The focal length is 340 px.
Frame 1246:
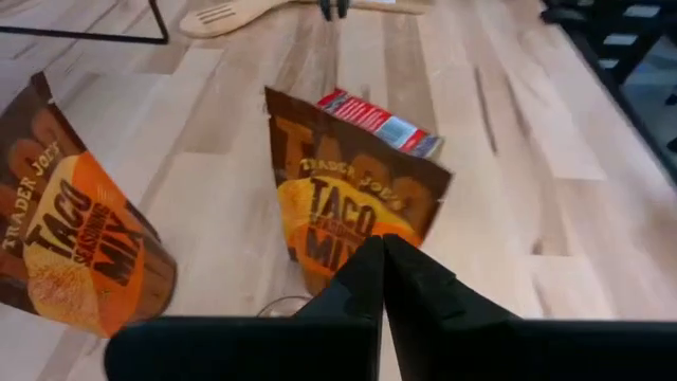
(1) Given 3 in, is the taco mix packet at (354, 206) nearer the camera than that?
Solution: Nope.
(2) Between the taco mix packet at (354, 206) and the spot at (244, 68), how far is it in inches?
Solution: 11.2
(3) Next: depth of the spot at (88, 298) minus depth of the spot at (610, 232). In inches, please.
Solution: -3.7
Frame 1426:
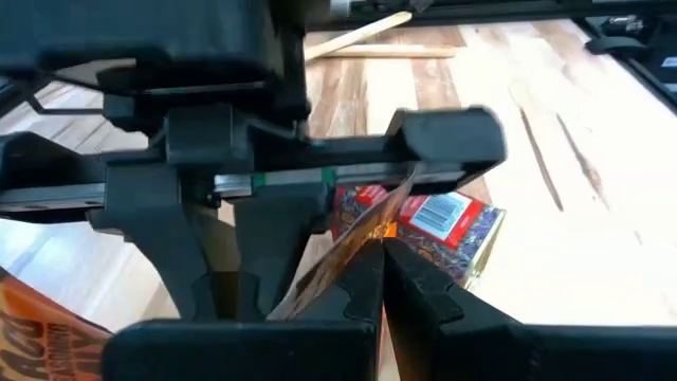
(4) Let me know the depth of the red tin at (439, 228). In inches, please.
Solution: 6.3
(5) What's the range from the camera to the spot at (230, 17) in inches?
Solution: 2.7
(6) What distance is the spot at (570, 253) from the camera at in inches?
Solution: 8.6
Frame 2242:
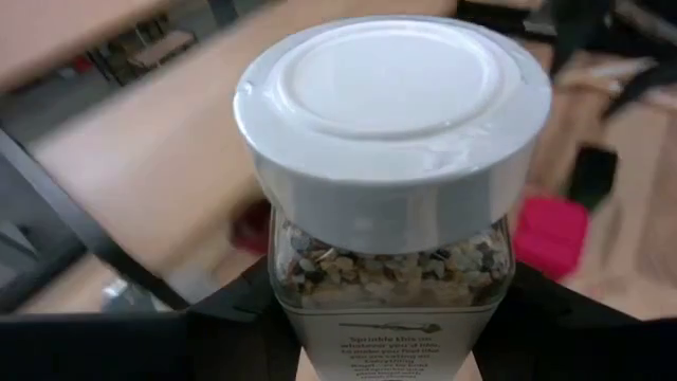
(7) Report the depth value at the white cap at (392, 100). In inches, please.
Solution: 2.1
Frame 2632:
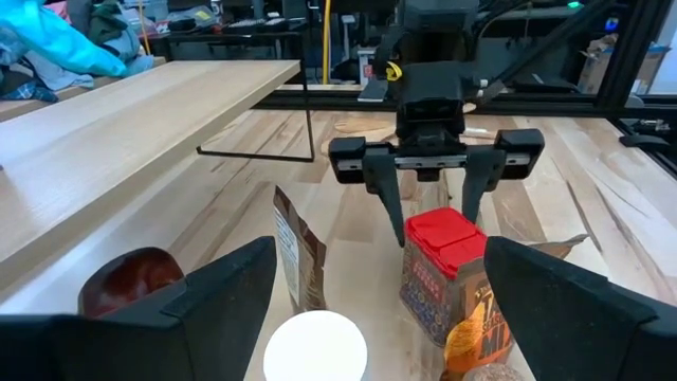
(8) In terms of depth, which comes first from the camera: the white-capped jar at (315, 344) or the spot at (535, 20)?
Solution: white-capped jar at (315, 344)
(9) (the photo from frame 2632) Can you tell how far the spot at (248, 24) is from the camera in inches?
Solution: 77.3
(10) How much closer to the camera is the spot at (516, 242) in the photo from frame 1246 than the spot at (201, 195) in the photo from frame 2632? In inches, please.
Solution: 8.8
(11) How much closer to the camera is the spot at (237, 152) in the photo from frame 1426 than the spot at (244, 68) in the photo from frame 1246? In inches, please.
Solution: 10.1
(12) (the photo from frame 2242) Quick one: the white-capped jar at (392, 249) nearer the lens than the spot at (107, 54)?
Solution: Yep.
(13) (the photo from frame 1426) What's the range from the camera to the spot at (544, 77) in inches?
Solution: 14.9
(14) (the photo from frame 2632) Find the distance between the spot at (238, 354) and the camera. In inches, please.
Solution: 3.2
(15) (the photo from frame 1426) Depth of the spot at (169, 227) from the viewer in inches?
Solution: 4.1
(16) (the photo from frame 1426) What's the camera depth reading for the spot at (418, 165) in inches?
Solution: 4.5
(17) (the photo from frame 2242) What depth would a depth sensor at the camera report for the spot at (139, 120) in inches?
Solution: 11.7
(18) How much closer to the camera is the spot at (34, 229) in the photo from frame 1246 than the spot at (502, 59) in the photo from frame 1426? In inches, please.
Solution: 11.3
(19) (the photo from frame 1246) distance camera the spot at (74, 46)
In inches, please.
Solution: 14.9
